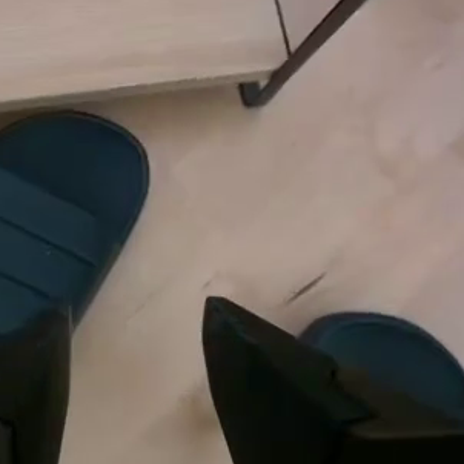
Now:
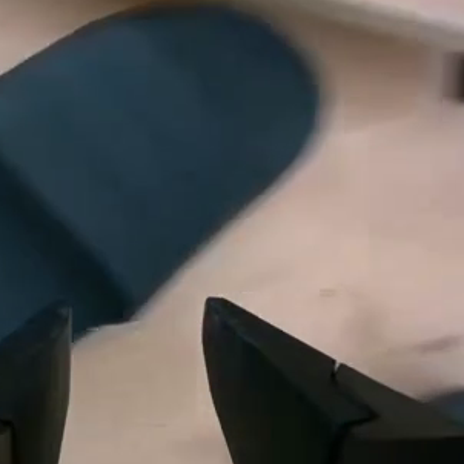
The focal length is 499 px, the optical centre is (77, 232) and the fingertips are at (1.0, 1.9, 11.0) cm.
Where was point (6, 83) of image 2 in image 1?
out of view
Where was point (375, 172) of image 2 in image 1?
[208, 184]
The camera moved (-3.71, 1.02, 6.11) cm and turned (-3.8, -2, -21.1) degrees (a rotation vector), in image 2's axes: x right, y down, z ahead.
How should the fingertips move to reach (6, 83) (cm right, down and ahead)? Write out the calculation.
Match in image 1: out of view, so can't triangulate
Estimated depth ~ 15.8 cm
Right of the camera = (x - centre x) * depth / focal length = (6 - 77) * 15.8 / 499 = -2.2 cm
Down from the camera = (y - centre y) * depth / focal length = (83 - 232) * 15.8 / 499 = -4.7 cm
Offset = (right, down, depth) - fingertips = (-2.2, -4.7, 15.8) - (1.0, 1.9, 11.0) = (-3.2, -6.6, 4.8) cm
Between the fingers? no
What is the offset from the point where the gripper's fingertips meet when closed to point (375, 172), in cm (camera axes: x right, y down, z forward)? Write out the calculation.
Match in image 1: (208, 184)
Lens distortion: small
Corrected for the turn = (208, 184) rotated by (3.8, 2, 21.1) degrees = (242, 205)
Shift in x = 242 - 375 = -133 px
Pixels from centre = 242 - 77 = 165 px
Depth = (focal length * move right - pixels from centre * move ahead) / shift = (499 * (-3.71) - 165 * 6.11) / (-133) = (-1851.29 - 1008.15) / (-133) = -2859.44 / (-133) = 21.5 cm
Right of the camera ~ 13.0 cm
Down from the camera ~ -2.6 cm
Offset = (right, down, depth) - fingertips = (13.0, -2.6, 21.5) - (1.0, 1.9, 11.0) = (12.0, -4.5, 10.5) cm
Between the fingers? no
